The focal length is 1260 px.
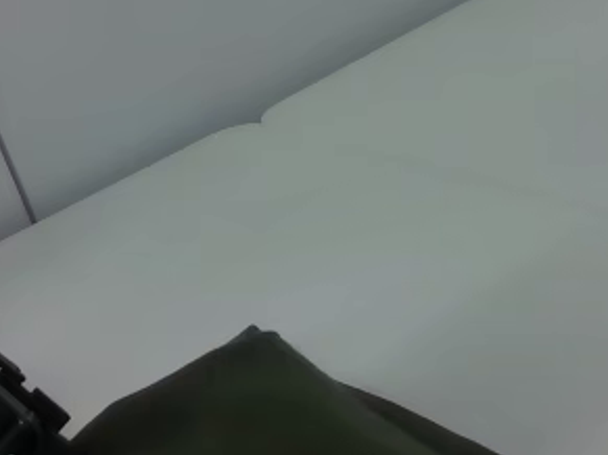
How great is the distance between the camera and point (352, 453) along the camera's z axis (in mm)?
455

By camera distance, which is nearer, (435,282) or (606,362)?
(606,362)

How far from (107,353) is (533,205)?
21.3cm

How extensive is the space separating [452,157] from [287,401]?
0.239 m

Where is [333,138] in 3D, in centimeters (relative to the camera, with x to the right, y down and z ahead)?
(1.8, -5.4, 76.3)

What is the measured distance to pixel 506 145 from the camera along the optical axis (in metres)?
0.675

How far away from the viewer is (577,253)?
1.790 ft

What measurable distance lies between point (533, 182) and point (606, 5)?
255 millimetres

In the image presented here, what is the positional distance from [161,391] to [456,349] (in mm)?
122

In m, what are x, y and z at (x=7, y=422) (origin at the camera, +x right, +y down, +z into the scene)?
(-0.110, 0.072, 0.475)

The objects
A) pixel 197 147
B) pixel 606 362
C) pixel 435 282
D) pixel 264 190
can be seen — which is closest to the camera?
pixel 606 362

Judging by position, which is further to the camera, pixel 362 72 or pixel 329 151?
pixel 362 72

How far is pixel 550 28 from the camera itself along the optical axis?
820 millimetres

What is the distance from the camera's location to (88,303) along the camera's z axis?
0.662 meters

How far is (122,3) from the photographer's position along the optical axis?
0.816 metres

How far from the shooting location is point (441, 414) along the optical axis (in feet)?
1.540

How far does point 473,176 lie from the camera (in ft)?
2.139

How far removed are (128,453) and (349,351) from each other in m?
0.102

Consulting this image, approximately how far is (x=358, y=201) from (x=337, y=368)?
16.2 centimetres

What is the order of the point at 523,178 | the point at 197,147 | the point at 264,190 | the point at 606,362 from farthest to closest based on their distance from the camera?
the point at 197,147, the point at 264,190, the point at 523,178, the point at 606,362

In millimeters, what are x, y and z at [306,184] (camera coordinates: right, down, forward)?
(1, -24, 713)

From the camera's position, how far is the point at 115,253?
0.712 metres

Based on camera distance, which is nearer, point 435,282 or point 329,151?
point 435,282
